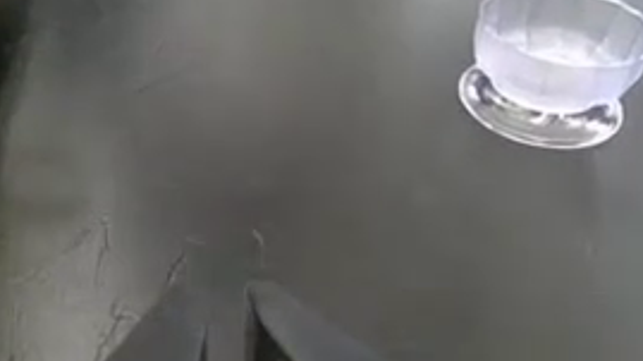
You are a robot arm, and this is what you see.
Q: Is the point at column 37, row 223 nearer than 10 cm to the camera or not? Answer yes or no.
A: No
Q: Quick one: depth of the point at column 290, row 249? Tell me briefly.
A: Approximately 28.7 cm.
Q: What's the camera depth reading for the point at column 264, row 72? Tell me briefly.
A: I'd say 37.3 cm.
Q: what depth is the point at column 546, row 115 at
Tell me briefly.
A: Estimated at 35.1 cm.
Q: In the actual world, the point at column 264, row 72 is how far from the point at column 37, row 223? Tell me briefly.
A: About 14.1 cm, straight-line.
